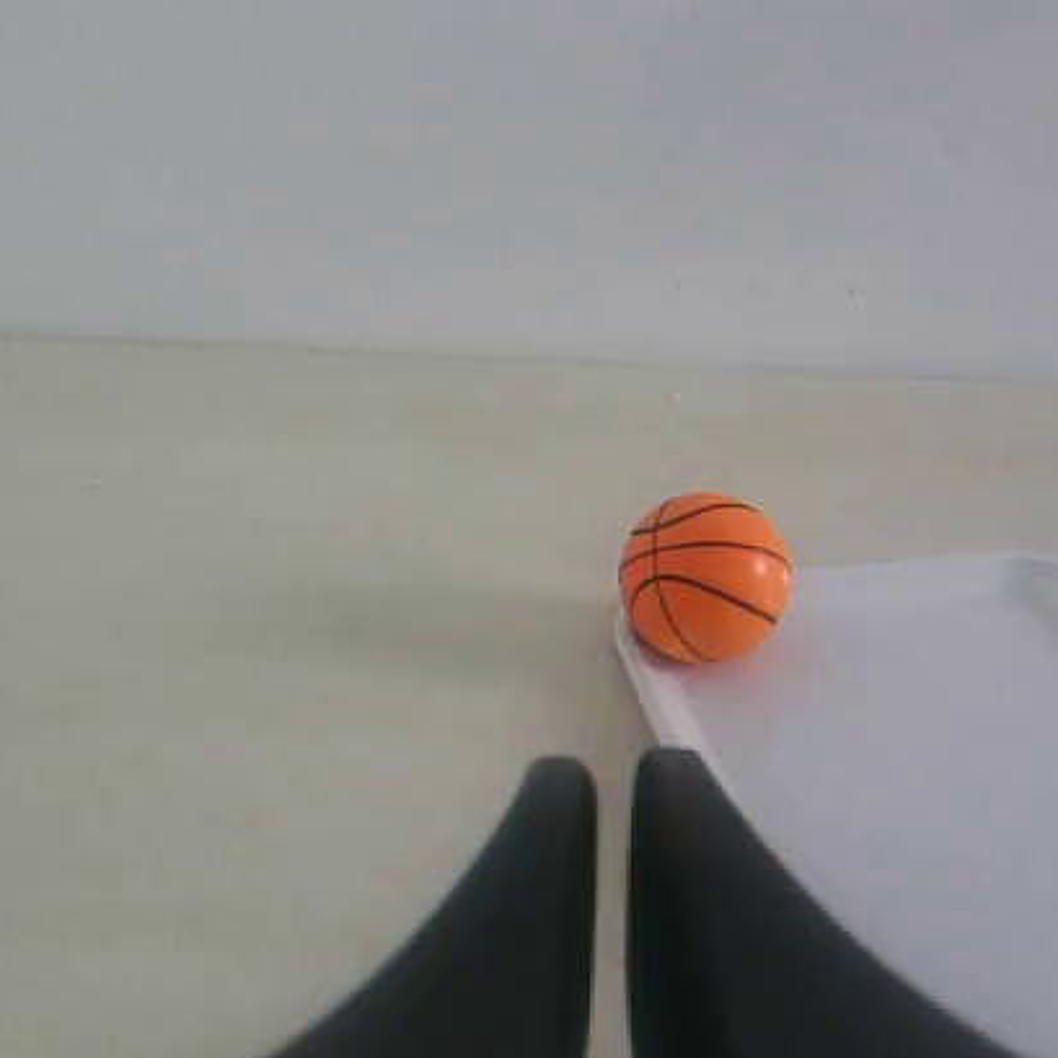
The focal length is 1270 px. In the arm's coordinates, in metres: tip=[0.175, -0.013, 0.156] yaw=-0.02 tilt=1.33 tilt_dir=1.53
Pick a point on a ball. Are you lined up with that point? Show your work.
Ball: at (707, 562)
Where the gripper would land if lowered vertically: below the image
Error right in the image ≈ 0.040 m
Error up in the image ≈ 0.265 m
Image right, in the arm's axes = (cos(yaw), sin(yaw)) = (cos(-0.02), sin(-0.02)) = (1.000, -0.020)
Image up, in the arm's axes = (-sin(yaw), cos(yaw)) = (0.020, 1.000)
Move = error right × image right + error up × image up = 0.040 × (1.000, -0.020) + 0.265 × (0.020, 1.000) = (0.045, 0.264) m
Target = tip + move = (0.175, -0.013) + (0.045, 0.264) = (0.220, 0.251) m
Length of the move = √(0.045² + 0.264²) = 0.268 m
Lined up (within 0.02 m)? 0.268 ≥ 0.02, so no
